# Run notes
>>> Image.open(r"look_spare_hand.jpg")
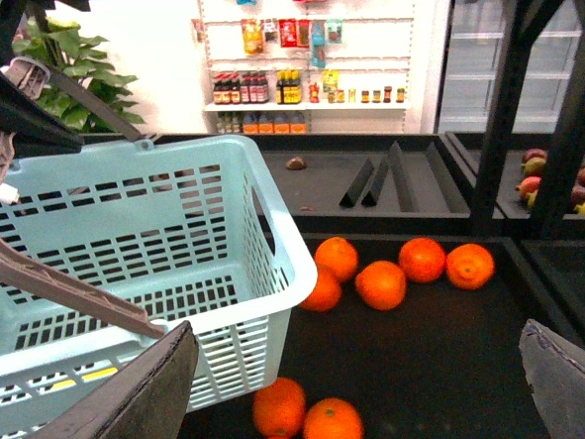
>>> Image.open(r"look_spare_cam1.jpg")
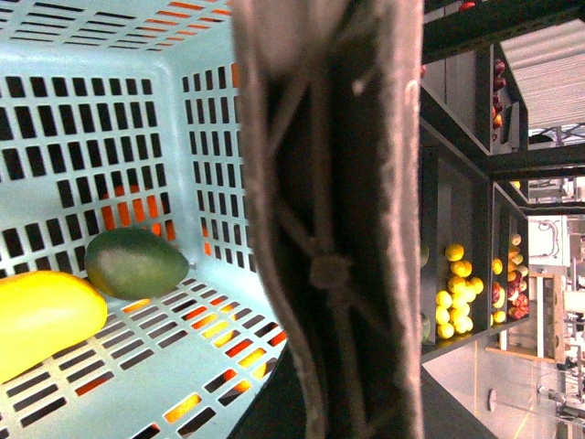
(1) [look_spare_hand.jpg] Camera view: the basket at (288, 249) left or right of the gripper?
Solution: left
